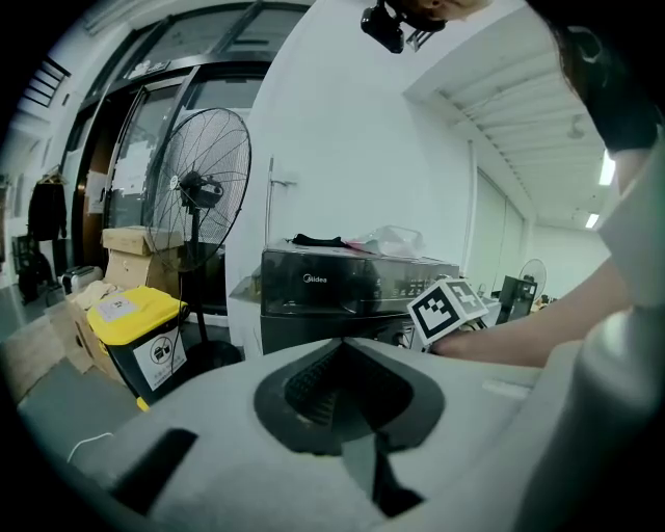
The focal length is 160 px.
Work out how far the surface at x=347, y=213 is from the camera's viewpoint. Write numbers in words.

one hundred six centimetres

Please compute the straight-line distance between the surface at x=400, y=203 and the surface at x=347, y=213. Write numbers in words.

forty-seven centimetres

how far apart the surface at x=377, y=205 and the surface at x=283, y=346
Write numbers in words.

one hundred ten centimetres

